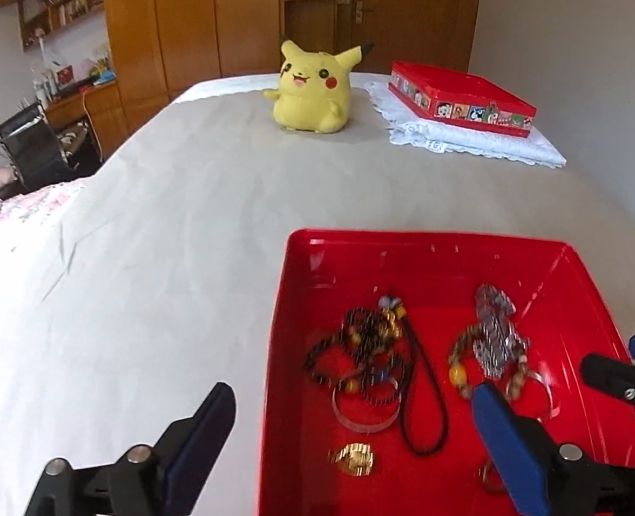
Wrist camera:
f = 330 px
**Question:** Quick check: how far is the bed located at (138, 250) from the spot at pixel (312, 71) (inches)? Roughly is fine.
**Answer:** 13 inches

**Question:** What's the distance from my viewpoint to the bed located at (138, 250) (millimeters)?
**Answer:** 341 millimeters

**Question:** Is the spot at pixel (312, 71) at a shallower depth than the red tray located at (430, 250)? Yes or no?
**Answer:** No

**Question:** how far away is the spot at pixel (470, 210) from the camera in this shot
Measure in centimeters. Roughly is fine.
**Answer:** 38 centimeters

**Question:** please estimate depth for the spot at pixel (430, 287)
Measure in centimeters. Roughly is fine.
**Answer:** 28 centimeters

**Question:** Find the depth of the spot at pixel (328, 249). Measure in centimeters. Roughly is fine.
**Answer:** 26 centimeters

